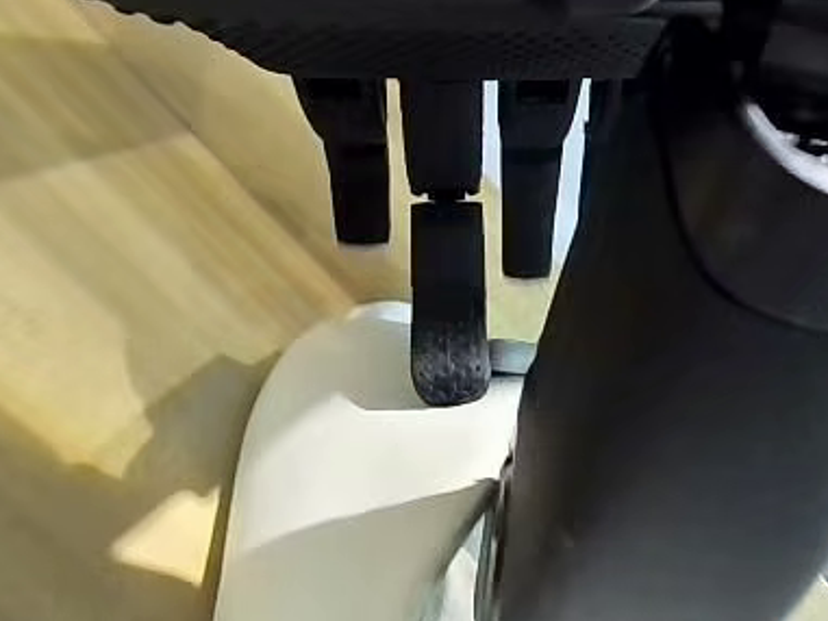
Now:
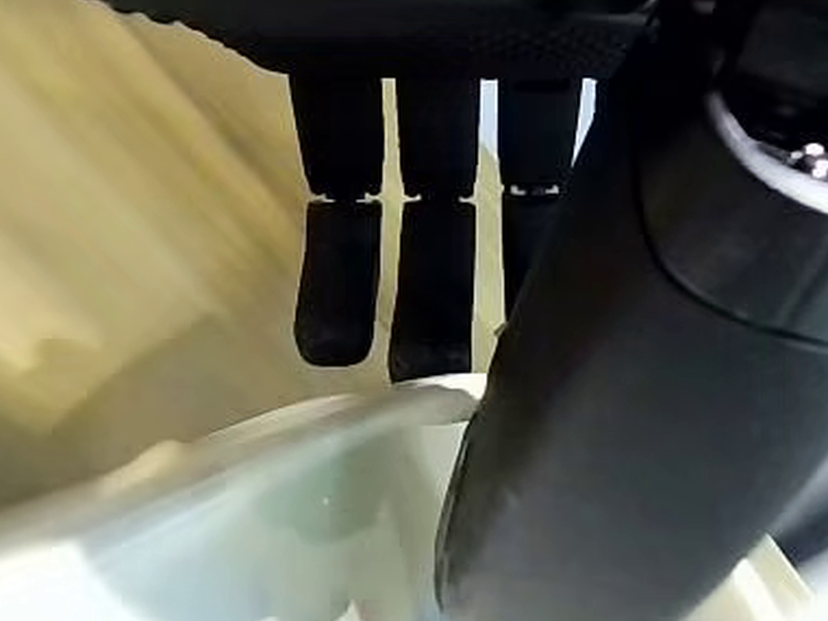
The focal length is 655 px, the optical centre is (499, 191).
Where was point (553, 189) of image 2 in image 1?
hidden
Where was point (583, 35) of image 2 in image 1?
on the gripper
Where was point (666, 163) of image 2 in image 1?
on the gripper
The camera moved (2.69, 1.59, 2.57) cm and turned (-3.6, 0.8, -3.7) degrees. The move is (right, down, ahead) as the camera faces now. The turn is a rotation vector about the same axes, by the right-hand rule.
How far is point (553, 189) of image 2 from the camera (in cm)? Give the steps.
In image 1: hidden, so can't triangulate
Depth by eye ≈ 14.8 cm
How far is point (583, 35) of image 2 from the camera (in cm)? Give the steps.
In image 1: it moves with the camera, so can't triangulate
Depth by eye ≈ 6.6 cm
